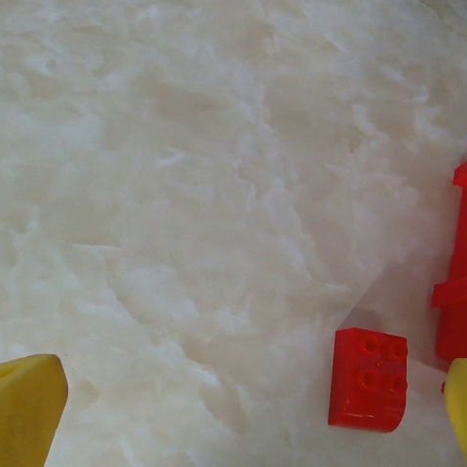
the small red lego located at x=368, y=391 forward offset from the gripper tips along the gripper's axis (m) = 0.061
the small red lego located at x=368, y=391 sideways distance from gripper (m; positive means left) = -0.054
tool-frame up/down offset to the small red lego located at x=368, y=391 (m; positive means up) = -0.073
